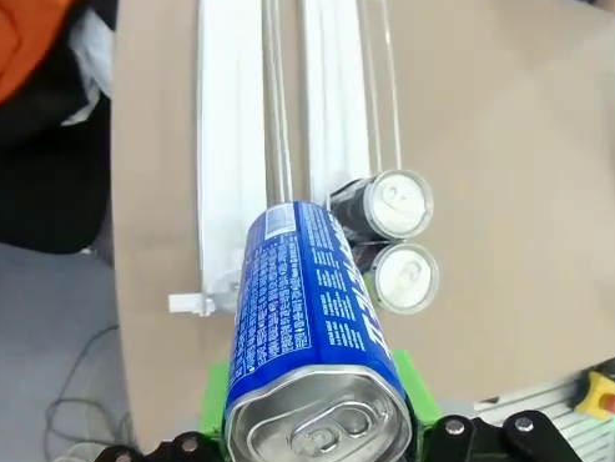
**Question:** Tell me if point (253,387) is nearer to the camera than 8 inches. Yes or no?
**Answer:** Yes.

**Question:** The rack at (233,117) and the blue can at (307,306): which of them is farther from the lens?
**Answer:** Probably the rack.

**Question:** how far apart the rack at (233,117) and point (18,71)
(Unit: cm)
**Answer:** Roughly 63.6 centimetres.

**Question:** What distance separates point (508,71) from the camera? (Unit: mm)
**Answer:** About 550 millimetres from the camera.

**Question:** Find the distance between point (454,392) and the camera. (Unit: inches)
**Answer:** 20.1 inches, roughly.

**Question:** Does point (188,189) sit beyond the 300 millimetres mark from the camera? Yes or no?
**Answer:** Yes.

